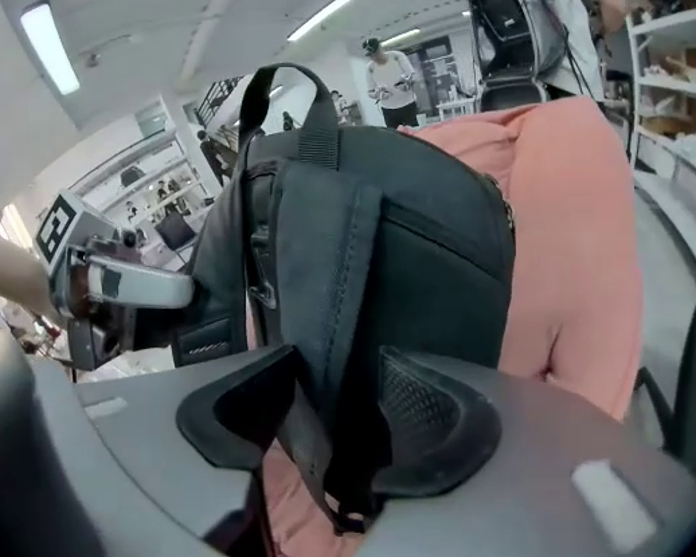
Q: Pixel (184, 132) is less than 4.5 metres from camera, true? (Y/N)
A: Y
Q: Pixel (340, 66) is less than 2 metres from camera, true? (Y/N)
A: N
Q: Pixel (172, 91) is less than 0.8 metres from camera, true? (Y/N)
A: N
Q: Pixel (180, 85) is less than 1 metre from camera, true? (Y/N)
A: N
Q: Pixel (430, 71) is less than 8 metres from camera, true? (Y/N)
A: Y
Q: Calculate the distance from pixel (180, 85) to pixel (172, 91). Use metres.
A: 0.26 metres
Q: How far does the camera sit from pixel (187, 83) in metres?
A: 1.91 metres
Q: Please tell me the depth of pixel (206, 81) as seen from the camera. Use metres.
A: 2.12 metres
